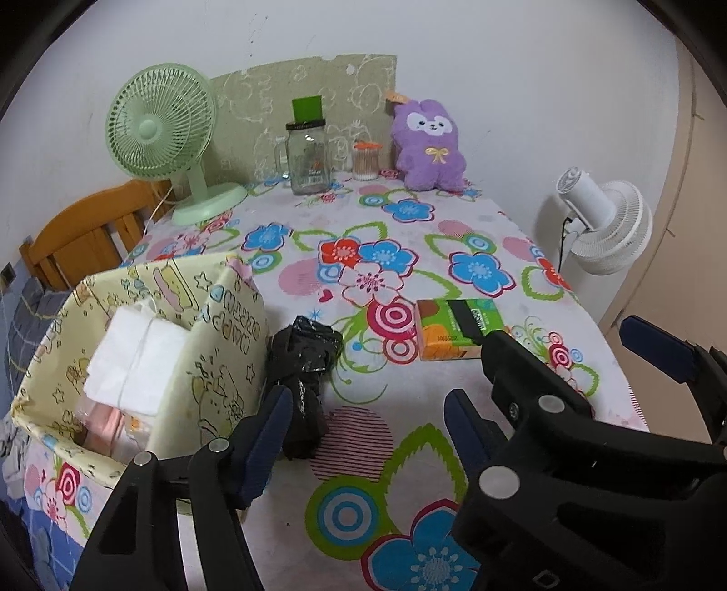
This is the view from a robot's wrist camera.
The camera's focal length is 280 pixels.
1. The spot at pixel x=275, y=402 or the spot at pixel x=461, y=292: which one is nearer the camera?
The spot at pixel x=275, y=402
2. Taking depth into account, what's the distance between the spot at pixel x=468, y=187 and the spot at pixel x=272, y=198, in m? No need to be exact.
About 0.40 m
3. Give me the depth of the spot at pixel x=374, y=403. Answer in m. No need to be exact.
About 0.20 m
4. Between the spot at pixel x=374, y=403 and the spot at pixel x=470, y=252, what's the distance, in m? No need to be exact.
About 0.23 m
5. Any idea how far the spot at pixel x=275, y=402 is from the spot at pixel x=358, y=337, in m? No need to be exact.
About 0.15 m
